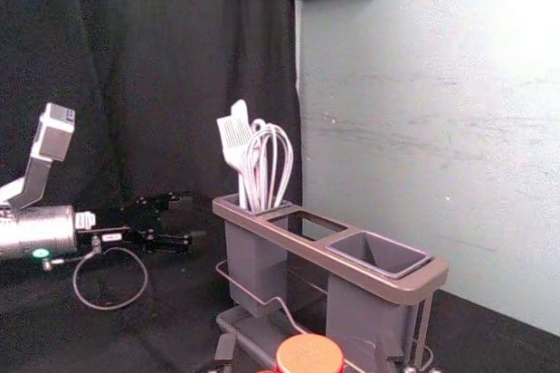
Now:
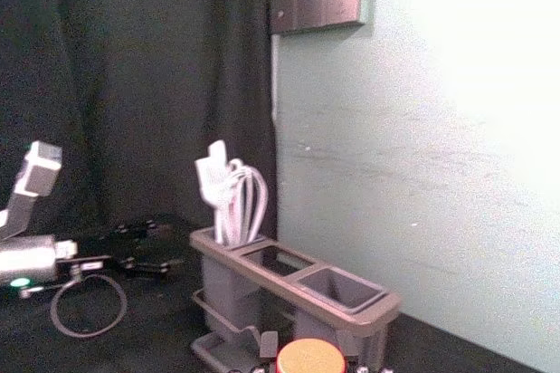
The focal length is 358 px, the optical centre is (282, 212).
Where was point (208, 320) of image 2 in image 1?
[233, 292]
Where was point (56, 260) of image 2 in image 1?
[76, 231]
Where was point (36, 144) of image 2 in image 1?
[49, 105]
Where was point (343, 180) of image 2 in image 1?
[371, 153]
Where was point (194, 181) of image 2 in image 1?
[215, 157]
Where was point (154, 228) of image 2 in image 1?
[175, 200]
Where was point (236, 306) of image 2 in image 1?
[262, 276]
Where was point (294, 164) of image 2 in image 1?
[319, 138]
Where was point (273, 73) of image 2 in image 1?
[296, 42]
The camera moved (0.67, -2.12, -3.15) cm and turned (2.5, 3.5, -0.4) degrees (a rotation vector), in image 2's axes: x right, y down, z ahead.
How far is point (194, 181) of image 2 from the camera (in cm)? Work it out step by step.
Match in image 1: (215, 157)
Lens distortion: small
With the camera's turn undone = (215, 157) rotated by (-2.5, -3.5, 0.4) degrees = (193, 172)
Disparity in y = 172 − 181 = -9 px, too small to triangulate
Depth ≈ 96.4 cm
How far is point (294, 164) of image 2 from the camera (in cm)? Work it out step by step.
Match in image 1: (319, 138)
Lens distortion: small
With the camera's turn undone = (319, 138) rotated by (-2.5, -3.5, 0.4) degrees = (297, 155)
Disparity in y = 155 − 164 = -9 px, too small to triangulate
Depth ≈ 100.5 cm
